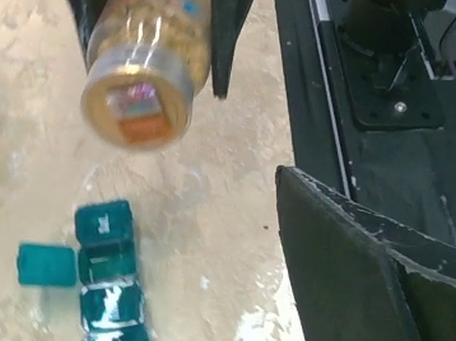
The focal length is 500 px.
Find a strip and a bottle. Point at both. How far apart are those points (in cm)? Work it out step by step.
Strip: at (111, 299), depth ≈ 31.2 cm
Bottle: at (143, 64), depth ≈ 16.9 cm
Offset across the image ≈ 14.1 cm
Depth offset = 31.2 − 16.9 = 14.3 cm
Straight-line distance = √(offset across the image² + depth offset²) = √(14.1² + 14.3²) = 20.1 cm
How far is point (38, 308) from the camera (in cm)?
33.4
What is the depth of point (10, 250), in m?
0.362
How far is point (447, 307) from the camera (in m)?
0.063
